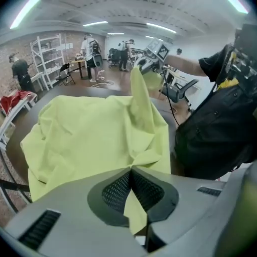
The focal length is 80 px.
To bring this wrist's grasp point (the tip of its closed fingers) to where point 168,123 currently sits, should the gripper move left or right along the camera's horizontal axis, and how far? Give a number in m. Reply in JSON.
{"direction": "right", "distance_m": 0.232}

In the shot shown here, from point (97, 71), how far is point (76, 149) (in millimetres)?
2828

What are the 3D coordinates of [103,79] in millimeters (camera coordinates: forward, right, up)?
(2426, -935, 1763)

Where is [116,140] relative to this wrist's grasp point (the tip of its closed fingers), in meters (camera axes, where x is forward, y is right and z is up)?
(0.204, -0.062, 0.004)

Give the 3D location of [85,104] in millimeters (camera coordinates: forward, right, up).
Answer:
(396, -247, 134)

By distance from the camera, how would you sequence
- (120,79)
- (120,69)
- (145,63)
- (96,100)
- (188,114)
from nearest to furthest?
(145,63) → (96,100) → (188,114) → (120,79) → (120,69)

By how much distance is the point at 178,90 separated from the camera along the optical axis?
44.69 inches

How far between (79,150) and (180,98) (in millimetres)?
1800

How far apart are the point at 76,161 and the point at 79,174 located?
76 mm

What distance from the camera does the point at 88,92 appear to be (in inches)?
21.74

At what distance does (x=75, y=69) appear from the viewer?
311.2 centimetres

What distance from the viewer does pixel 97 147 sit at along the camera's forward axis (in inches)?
11.32

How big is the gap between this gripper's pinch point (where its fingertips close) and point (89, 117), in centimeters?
33.7

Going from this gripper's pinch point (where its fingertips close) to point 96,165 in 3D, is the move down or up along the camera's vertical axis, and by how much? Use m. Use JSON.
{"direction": "down", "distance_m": 0.058}

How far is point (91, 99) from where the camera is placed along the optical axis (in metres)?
0.431

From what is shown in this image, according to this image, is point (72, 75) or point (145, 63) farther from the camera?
point (72, 75)

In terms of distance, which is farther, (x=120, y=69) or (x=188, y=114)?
(x=120, y=69)

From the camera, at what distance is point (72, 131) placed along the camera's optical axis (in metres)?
0.305

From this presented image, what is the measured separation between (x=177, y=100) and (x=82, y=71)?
165.15 inches

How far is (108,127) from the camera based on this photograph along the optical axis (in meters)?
0.343

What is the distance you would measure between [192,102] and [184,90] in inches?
51.17

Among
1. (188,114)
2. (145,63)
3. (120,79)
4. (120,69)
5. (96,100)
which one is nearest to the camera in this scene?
(145,63)

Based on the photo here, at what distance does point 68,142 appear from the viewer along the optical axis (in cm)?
27.7

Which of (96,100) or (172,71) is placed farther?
(172,71)

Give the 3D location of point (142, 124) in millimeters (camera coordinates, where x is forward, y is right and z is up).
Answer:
(368, 68, 19)

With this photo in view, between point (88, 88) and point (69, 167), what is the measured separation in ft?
2.071

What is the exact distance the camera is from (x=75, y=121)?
0.333 meters
